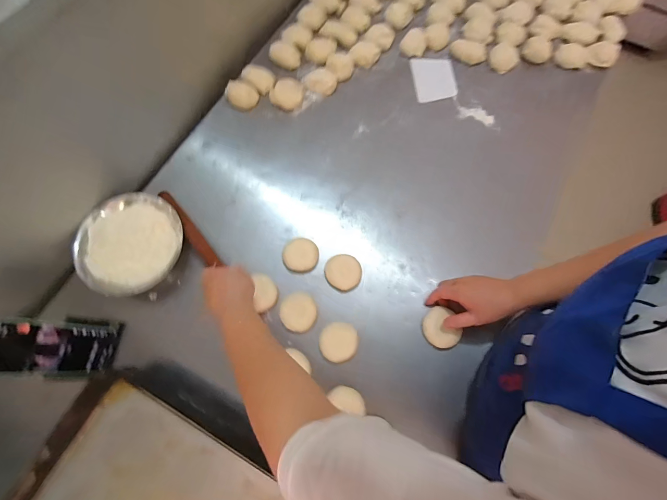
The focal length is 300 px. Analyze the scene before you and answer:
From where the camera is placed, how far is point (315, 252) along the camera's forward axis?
59.2cm

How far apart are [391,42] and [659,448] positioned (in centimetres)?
86.4

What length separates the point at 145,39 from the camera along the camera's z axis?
58.7 centimetres

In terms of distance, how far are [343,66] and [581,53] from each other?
23.32 inches

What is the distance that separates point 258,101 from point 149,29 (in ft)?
0.753

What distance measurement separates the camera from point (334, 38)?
29.72 inches

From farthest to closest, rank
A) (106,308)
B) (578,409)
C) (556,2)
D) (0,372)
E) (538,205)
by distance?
(556,2)
(538,205)
(106,308)
(0,372)
(578,409)

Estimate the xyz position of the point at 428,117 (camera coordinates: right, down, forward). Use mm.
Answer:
(222, -310, 706)

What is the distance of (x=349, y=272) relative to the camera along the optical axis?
0.588 m

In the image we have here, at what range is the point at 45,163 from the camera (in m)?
0.619

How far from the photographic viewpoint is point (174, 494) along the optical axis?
0.444 m

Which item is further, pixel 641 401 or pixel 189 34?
pixel 189 34

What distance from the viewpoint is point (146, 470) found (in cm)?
45.3

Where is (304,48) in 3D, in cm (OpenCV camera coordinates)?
(-7.2, -50.3, 75.4)

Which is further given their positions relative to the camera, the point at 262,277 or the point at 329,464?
the point at 262,277

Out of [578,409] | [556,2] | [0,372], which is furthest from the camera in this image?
[556,2]

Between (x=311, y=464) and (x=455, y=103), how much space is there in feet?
2.498

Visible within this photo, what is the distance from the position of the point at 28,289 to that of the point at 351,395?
2.205 feet

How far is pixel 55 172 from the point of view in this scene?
2.074 feet

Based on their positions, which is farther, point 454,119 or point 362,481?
point 454,119

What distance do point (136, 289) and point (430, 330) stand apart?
532 mm

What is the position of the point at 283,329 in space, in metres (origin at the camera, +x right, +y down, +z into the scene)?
(-0.092, 0.146, 0.554)

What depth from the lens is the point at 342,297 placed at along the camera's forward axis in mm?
576
